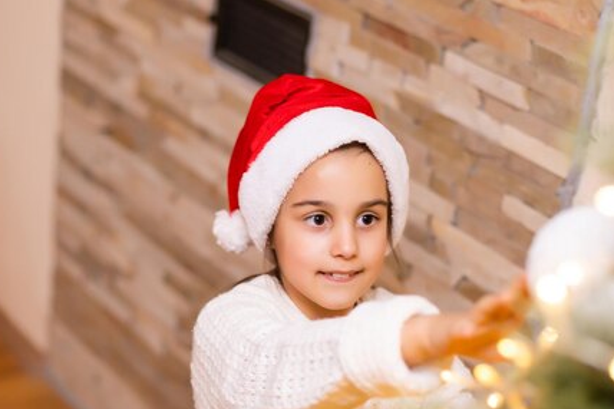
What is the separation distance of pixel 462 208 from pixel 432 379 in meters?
0.79

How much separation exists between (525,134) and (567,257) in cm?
86

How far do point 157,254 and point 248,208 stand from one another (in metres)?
1.14

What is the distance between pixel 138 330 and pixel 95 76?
0.59 metres

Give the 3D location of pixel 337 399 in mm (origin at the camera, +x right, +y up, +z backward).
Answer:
(29, -180, -1021)

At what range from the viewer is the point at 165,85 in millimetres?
2329

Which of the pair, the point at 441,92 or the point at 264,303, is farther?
the point at 441,92

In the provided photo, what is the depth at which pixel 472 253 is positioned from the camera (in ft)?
5.49

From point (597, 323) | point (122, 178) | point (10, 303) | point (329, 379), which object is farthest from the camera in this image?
point (10, 303)

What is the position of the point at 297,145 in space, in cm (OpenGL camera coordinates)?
(-1, 7, -127)

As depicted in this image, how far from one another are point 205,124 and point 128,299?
563mm

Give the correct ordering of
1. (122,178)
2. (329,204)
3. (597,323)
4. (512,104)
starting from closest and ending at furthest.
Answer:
(597,323)
(329,204)
(512,104)
(122,178)

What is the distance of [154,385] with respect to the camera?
2502mm

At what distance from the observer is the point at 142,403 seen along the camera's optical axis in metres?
2.55

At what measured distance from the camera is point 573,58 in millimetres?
1467

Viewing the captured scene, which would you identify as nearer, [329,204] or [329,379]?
[329,379]

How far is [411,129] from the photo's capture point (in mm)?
1764

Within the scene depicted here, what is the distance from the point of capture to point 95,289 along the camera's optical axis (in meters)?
2.69

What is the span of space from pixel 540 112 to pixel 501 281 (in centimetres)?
26

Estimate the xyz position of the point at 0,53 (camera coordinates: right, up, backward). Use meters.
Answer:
(-0.82, 0.40, -2.99)

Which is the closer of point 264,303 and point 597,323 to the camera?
point 597,323

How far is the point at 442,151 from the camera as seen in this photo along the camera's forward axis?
171cm

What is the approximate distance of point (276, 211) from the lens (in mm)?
1298
